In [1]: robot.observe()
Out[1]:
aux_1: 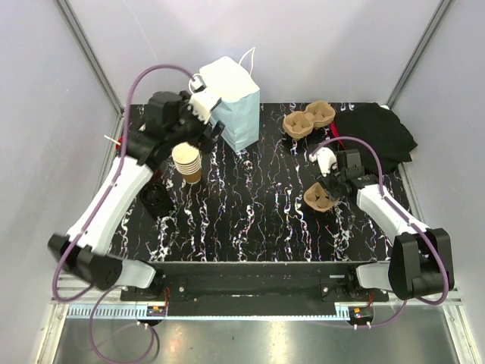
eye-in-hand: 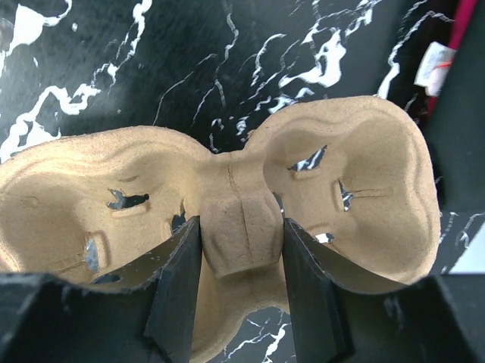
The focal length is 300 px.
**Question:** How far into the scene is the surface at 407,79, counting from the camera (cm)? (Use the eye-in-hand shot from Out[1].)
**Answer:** Depth: 24.2 cm.

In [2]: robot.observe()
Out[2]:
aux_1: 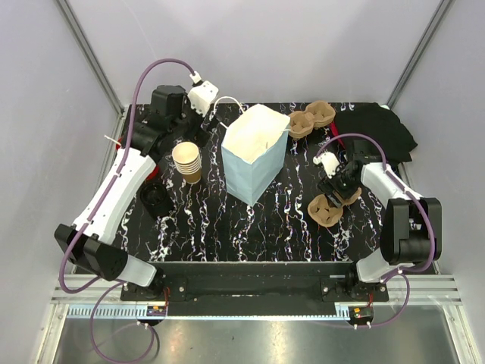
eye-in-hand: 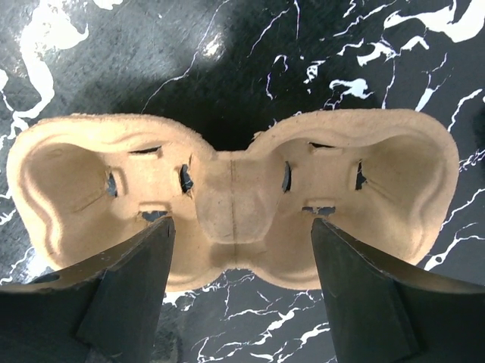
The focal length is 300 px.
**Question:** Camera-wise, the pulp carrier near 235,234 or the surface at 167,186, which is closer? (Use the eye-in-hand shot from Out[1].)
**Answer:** The pulp carrier near 235,234 is nearer the lens.

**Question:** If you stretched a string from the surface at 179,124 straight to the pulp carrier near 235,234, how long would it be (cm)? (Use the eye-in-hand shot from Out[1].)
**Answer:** Estimated: 10.0 cm.

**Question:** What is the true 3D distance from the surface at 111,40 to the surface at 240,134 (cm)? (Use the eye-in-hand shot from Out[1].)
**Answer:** Around 9.8 cm, point to point.

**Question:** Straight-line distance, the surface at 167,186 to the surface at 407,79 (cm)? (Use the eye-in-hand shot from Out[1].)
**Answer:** Estimated: 21.3 cm.

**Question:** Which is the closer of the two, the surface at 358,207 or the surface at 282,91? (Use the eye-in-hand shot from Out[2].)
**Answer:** the surface at 282,91

